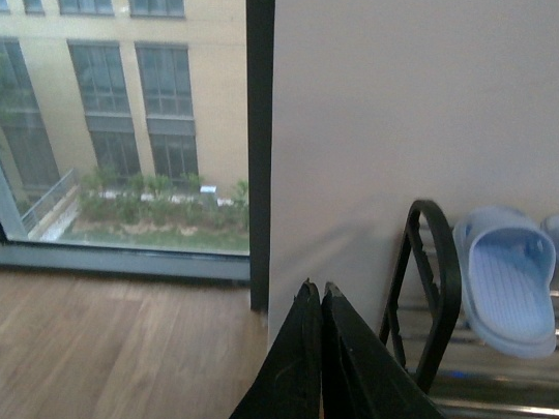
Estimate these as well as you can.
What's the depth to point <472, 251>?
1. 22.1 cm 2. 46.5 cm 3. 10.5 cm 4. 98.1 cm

2

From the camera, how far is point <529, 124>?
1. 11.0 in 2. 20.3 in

2

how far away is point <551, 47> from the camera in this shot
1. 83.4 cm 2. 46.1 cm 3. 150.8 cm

2

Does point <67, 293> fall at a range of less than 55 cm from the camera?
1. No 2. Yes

1

